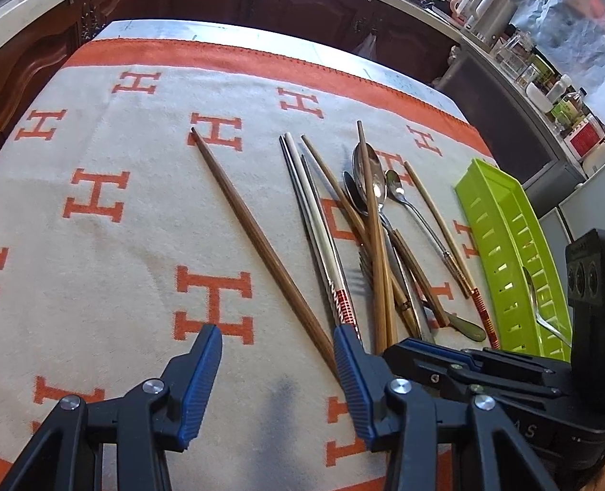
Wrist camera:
The dark wooden chopstick at [257, 245] is at a depth of one hundred ninety-one millimetres.
Of pixel [333, 411] and pixel [236, 181], the one nearer the lens is pixel [333, 411].
The depth at the orange-and-cream cloth at [104, 256] is one hundred fifty-one millimetres.
The depth at pixel [246, 130] is two hundred forty-one millimetres.
Given pixel [190, 338] and pixel [515, 210], the farther one from the lens is pixel [515, 210].
